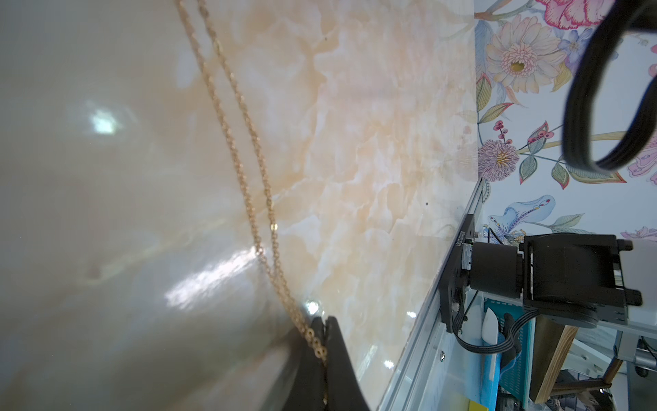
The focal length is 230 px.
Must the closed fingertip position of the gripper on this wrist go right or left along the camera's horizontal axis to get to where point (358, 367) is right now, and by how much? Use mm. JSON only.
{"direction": "right", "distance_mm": 18}

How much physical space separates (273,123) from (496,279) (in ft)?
1.085

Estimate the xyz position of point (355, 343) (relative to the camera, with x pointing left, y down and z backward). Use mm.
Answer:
(-16, 72, -124)

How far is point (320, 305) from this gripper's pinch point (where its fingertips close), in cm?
1.0

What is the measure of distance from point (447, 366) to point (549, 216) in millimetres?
437

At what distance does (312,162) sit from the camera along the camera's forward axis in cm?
9.5

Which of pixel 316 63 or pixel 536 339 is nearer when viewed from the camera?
pixel 316 63

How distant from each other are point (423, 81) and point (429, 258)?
0.155m

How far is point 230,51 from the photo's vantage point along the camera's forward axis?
0.068 metres

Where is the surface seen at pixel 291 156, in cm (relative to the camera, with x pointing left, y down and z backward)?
(1.3, -1.5, -8.6)

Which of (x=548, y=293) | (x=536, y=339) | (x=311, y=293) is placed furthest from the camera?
(x=536, y=339)

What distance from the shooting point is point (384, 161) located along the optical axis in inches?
5.78

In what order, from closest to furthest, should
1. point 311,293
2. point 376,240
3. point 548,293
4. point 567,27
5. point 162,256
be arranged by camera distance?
point 162,256 < point 311,293 < point 376,240 < point 548,293 < point 567,27

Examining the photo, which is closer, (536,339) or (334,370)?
(334,370)

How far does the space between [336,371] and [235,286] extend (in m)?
0.038

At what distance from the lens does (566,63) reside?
0.425 m

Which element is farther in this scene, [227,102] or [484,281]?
[484,281]

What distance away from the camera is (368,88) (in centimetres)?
12.9

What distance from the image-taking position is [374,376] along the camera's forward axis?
0.141 meters

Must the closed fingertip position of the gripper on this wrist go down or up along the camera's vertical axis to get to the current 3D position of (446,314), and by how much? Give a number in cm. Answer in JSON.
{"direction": "down", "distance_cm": 7.4}

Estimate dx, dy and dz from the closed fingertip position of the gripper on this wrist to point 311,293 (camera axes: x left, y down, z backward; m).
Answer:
(0.006, -0.014, -0.001)

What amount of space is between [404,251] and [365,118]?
0.326 feet

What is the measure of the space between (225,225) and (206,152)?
0.020 m

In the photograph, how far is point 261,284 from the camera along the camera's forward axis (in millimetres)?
77

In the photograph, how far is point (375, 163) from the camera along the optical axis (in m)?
0.138

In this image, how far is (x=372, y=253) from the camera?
13.6cm

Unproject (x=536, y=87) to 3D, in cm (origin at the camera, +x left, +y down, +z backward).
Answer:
(-42.0, -21.0, -45.7)
